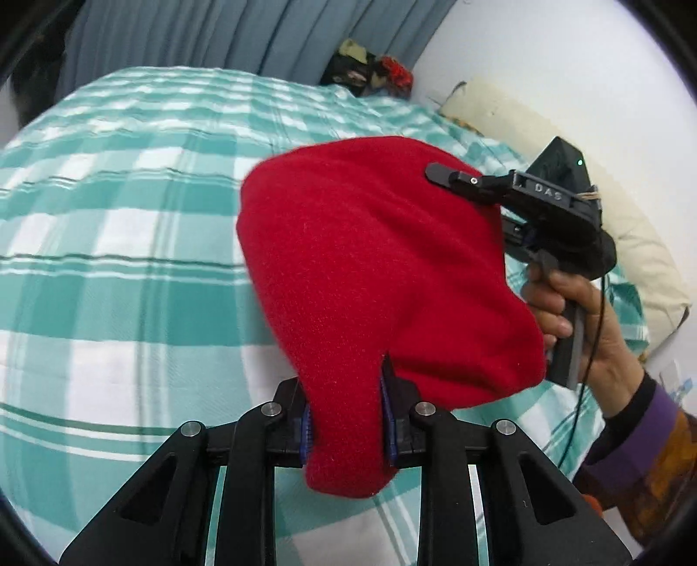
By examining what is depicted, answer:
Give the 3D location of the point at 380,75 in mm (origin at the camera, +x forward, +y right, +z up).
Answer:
(1577, 262, 1638)

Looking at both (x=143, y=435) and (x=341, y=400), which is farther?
(x=143, y=435)

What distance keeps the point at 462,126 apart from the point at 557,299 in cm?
124.2

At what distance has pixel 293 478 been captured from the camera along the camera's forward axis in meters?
0.166

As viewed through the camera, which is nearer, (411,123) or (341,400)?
(341,400)

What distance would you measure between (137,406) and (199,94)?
2.727ft

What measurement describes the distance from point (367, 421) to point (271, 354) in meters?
0.167

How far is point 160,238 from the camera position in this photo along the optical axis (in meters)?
0.247

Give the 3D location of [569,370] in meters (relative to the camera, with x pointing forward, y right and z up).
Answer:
(0.158, 0.185, -0.068)

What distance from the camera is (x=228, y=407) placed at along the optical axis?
0.184 metres

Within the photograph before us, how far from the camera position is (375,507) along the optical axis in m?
0.171

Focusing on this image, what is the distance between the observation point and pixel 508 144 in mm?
902

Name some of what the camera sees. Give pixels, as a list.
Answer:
- red cloth (383,270)
- bed (108,270)
- grey-blue curtain (208,35)
- cream pillow (645,270)

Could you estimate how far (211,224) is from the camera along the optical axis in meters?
0.293

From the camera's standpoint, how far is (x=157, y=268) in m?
0.226

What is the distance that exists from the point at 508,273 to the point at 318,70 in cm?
190.5

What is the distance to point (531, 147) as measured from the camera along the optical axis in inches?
32.85

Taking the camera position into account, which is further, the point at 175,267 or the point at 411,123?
the point at 411,123
